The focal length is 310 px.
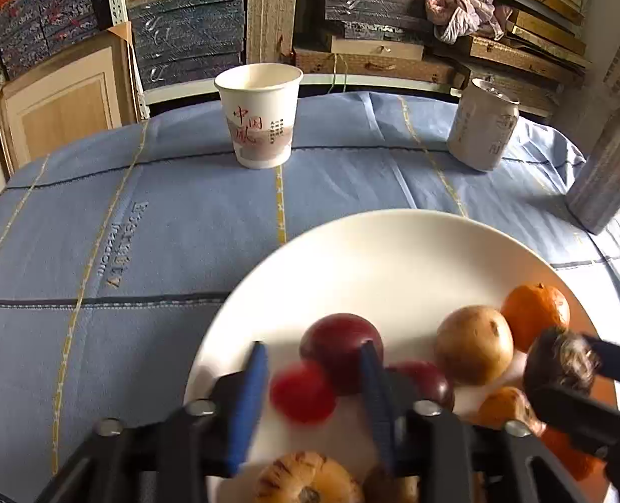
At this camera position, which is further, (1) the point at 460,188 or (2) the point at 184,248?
(1) the point at 460,188

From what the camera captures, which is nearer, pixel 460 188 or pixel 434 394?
pixel 434 394

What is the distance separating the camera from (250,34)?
0.854 m

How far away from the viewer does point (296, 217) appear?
23.4 centimetres

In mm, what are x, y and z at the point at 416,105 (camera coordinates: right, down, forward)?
(134, -189, 349)

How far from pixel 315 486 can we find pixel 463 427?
2.52 inches

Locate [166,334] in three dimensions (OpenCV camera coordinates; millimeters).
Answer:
(-88, 49, 169)

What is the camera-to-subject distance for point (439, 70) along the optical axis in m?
0.991

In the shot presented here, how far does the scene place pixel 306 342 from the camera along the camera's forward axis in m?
0.132

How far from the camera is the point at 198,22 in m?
0.772

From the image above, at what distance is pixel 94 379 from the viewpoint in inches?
5.72

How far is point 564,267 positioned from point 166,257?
1.114ft

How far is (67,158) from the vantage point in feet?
0.957

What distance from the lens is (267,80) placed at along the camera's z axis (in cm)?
25.0

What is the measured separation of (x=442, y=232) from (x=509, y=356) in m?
0.093

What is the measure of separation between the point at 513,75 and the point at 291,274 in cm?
137.6

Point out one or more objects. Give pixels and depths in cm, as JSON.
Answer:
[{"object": "pale yellow-brown fruit", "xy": [473, 344], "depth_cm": 13.0}, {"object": "mandarin", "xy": [536, 314], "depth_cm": 13.4}, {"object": "small red fruit", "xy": [303, 394], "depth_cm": 12.0}, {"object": "blue tablecloth", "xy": [116, 245], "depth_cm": 21.2}, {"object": "white plate", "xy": [367, 255], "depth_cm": 18.4}, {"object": "paper cup", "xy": [260, 115], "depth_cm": 22.7}]

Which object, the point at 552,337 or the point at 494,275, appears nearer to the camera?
the point at 552,337
